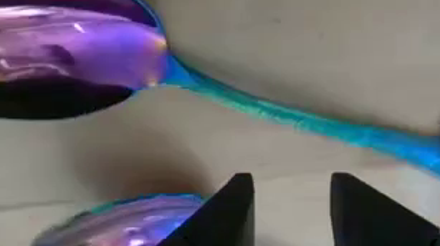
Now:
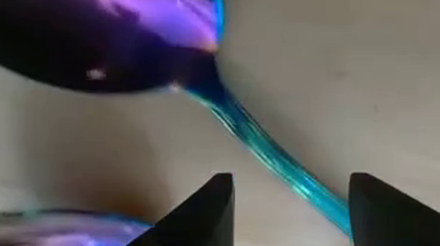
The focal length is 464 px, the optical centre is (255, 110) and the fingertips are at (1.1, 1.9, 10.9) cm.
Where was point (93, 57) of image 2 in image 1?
[84, 88]
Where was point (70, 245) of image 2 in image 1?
[130, 230]
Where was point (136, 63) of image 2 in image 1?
[116, 78]
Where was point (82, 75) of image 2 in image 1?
[83, 103]
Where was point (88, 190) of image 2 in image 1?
[133, 182]
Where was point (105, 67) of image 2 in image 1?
[96, 91]
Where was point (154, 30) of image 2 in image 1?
[116, 51]
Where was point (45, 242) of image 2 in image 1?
[109, 233]
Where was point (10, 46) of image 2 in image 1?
[22, 101]
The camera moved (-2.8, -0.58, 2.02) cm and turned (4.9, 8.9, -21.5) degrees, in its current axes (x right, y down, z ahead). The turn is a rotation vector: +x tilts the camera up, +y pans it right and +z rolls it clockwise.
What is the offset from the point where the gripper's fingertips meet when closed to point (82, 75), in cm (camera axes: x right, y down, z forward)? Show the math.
Match in image 1: (83, 103)
Lens distortion: small
With the camera's turn undone = (83, 103) rotated by (-4.9, -8.9, 21.5) degrees = (6, 62)
Parallax in x = 6 − 82 = -76 px
Pixels from centre = 6 − 255 = -249 px
Depth = (focal length × move right − pixels from centre × move ahead) ÷ parallax = (464 × (-2.8) − (-249) × 2.02) ÷ (-76) = (-1299.2 − (-502.98)) ÷ (-76) = -796.22 ÷ (-76) = 10.5 cm
Right of the camera = (x − centre x) × depth ÷ focal length = (82 − 255) × 10.5 ÷ 464 = -3.9 cm
Down from the camera = (y − centre y) × depth ÷ focal length = (75 − 110) × 10.5 ÷ 464 = -0.8 cm
Offset = (right, down, depth) − fingertips = (-3.9, -0.8, 10.5) − (1.1, 1.9, 10.9) = (-5.0, -2.7, -0.4) cm
Between the fingers? no
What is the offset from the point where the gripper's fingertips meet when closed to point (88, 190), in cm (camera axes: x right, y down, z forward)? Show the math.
Match in image 1: (133, 182)
Lens distortion: small
With the camera's turn undone = (133, 182) rotated by (-4.9, -8.9, 21.5) degrees = (24, 160)
Parallax in x = 24 − 88 = -64 px
Pixels from centre = 24 − 255 = -231 px
Depth = (focal length × move right − pixels from centre × move ahead) ÷ parallax = (464 × (-2.8) − (-231) × 2.02) ÷ (-64) = (-1299.2 − (-466.62)) ÷ (-64) = -832.58 ÷ (-64) = 13.0 cm
Right of the camera = (x − centre x) × depth ÷ focal length = (88 − 255) × 13.0 ÷ 464 = -4.7 cm
Down from the camera = (y − centre y) × depth ÷ focal length = (190 − 110) × 13.0 ÷ 464 = 2.2 cm
Offset = (right, down, depth) − fingertips = (-4.7, 2.2, 13.0) − (1.1, 1.9, 10.9) = (-5.8, 0.3, 2.1) cm
Between the fingers? no
